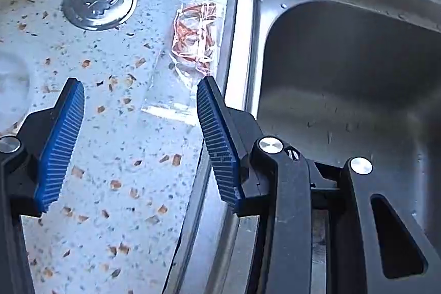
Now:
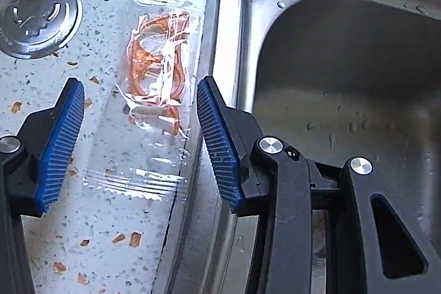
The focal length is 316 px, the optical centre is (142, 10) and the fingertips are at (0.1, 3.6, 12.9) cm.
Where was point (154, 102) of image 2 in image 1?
[192, 60]
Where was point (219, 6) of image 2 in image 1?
[237, 2]
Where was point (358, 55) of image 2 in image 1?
[350, 56]
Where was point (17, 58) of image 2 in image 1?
[86, 29]
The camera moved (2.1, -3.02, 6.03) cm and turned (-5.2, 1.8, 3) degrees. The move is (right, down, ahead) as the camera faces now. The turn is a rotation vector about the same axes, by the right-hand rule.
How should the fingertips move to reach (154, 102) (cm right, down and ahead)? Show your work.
Match in image 1: (192, 60)
Lens distortion: small
Without the rotation = (192, 60) rotated by (5.2, -1.8, -3) degrees = (183, 28)
Disparity in y = 28 − 102 = -74 px
Pixels from centre = 28 − 10 = 18 px
Depth = (focal length × move down − pixels from centre × move ahead) ÷ disparity = (316 × (-3.02) − 18 × 6.03) ÷ (-74) = (-954.32 − 108.54) ÷ (-74) = -1062.86 ÷ (-74) = 14.4 cm
Right of the camera = (x − centre x) × depth ÷ focal length = (154 − 142) × 14.4 ÷ 316 = 0.5 cm
Down from the camera = (y − centre y) × depth ÷ focal length = (102 − 10) × 14.4 ÷ 316 = 4.2 cm
Offset = (right, down, depth) − fingertips = (0.5, 4.2, 14.4) − (0.1, 3.6, 12.9) = (0.4, 0.6, 1.5) cm
Is that point where the fingertips would close? maybe
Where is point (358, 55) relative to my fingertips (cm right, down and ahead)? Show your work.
Match in image 1: (350, 56)
Lens distortion: significant, but it mostly cancels in the depth
Without the rotation = (350, 56) rotated by (5.2, -1.8, -3) degrees = (336, 16)
Disparity in y = 16 − 55 = -39 px
Pixels from centre = 16 − 10 = 6 px
Depth = (focal length × move down − pixels from centre × move ahead) ÷ disparity = (316 × (-3.02) − 6 × 6.03) ÷ (-39) = (-954.32 − 36.18) ÷ (-39) = -990.5 ÷ (-39) = 25.4 cm
Right of the camera ≈ 21.1 cm
Down from the camera ≈ 4.4 cm
Offset = (right, down, depth) − fingertips = (21.1, 4.4, 25.4) − (0.1, 3.6, 12.9) = (21.0, 0.8, 12.5) cm
Is that point where the fingertips would close? no
